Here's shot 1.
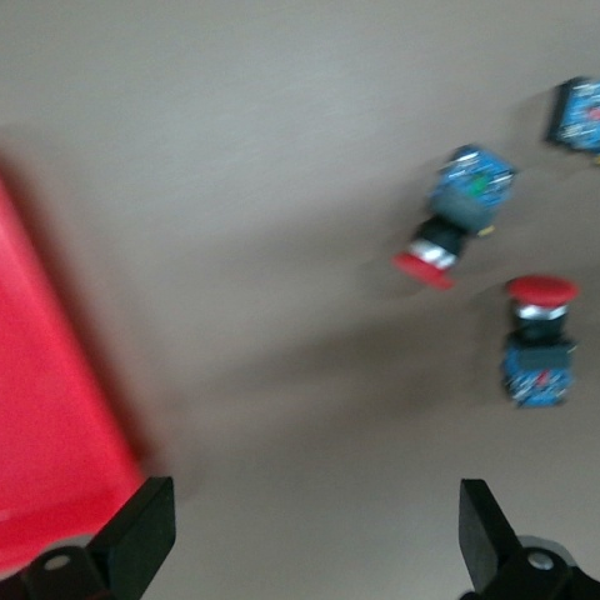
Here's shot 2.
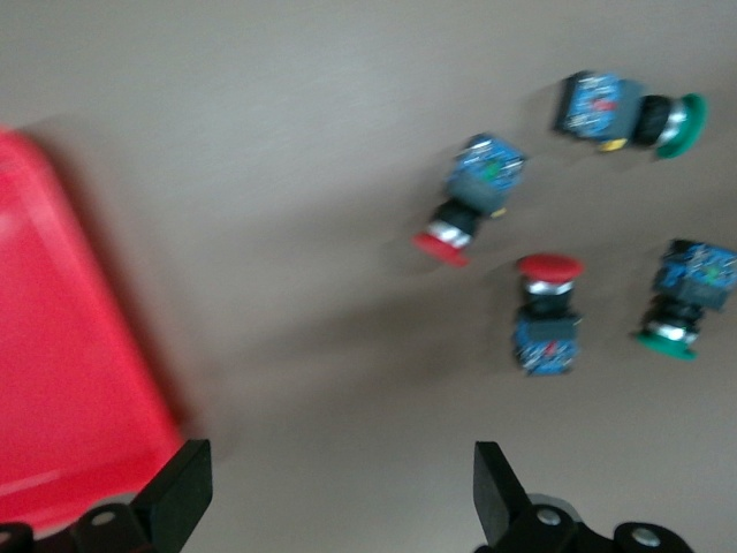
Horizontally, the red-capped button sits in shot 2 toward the right.
